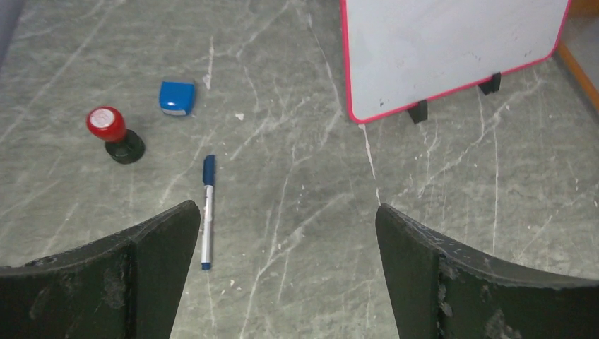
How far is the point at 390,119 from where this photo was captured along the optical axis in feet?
1.518

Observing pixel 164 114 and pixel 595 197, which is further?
pixel 595 197

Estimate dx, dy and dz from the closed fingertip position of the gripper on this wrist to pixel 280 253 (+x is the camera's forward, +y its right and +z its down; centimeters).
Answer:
(21.4, -1.6, 8.0)

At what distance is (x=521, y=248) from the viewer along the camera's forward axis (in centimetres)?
40.4

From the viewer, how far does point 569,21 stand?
24.19 inches

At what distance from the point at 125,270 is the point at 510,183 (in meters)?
0.509

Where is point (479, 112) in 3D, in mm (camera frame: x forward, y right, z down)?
(491, 293, -96)

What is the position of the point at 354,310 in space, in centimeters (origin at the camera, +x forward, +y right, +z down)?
(34.8, 6.4, 15.9)

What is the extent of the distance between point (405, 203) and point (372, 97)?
14.9 cm

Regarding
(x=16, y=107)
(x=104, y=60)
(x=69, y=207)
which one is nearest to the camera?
(x=69, y=207)

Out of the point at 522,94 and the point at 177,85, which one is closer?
the point at 177,85

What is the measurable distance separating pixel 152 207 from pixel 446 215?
380mm

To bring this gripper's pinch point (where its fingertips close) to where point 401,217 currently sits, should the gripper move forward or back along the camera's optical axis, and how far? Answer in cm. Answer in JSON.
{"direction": "back", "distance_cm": 3.1}

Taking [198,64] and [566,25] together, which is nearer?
[198,64]

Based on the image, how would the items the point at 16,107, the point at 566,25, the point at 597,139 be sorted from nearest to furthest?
the point at 16,107 → the point at 597,139 → the point at 566,25

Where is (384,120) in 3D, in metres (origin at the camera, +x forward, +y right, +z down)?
(0.461, 0.130, -0.077)

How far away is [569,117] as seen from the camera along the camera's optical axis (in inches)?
20.17

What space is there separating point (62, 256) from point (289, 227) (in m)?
0.302

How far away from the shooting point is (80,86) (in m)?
0.420

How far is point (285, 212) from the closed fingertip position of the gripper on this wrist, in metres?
0.237

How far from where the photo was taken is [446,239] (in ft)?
0.325

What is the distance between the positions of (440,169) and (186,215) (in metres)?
0.398

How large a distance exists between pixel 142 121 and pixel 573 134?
2.201 feet

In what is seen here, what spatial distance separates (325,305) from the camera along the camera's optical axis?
1.136 feet

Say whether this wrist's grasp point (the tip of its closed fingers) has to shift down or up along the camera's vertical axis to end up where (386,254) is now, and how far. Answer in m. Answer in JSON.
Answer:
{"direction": "down", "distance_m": 0.018}

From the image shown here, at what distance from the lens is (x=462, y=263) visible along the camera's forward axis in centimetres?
7.7

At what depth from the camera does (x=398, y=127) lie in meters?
0.458
